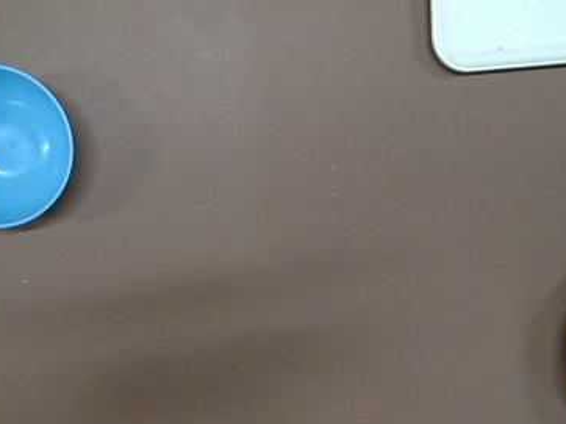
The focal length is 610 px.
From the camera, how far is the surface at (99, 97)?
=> 21.3 inches
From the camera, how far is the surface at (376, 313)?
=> 23.8 inches
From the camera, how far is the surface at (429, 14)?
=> 23.1 inches
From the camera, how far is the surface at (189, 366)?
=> 22.8 inches
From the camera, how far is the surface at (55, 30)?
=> 20.8 inches
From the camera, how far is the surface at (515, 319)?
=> 24.8 inches
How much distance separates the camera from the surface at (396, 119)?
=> 23.2 inches
